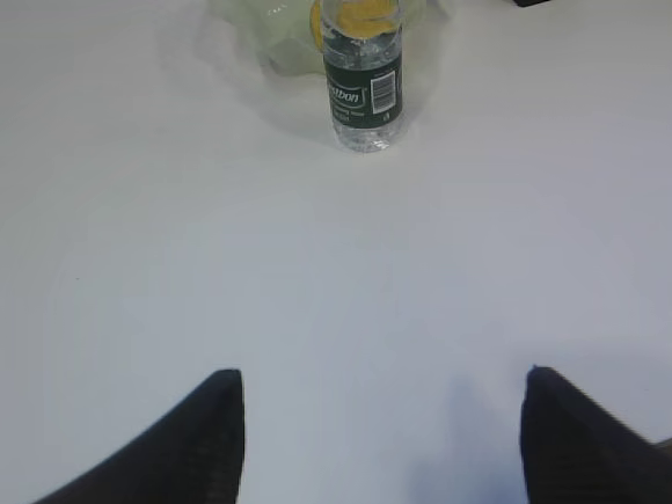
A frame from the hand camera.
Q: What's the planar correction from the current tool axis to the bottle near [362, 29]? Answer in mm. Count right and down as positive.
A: [-10, -79]
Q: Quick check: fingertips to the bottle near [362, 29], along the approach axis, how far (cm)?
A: 31.9
